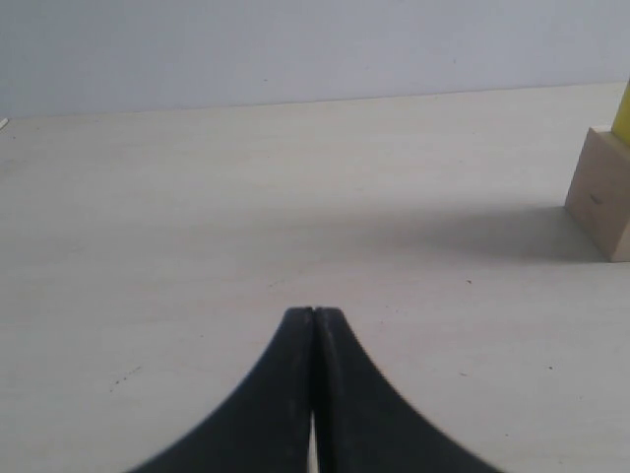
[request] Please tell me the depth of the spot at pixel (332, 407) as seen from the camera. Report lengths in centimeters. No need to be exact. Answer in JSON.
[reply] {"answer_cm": 8}
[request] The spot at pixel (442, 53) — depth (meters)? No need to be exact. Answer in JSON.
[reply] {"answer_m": 0.64}
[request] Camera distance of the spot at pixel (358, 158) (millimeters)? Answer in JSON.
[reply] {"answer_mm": 534}
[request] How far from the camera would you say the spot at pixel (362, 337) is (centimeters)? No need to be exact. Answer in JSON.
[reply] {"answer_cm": 33}
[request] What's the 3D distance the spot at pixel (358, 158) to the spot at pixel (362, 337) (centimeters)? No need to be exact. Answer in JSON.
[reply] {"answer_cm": 25}
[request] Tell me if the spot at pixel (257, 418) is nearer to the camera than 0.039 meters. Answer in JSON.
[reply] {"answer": false}
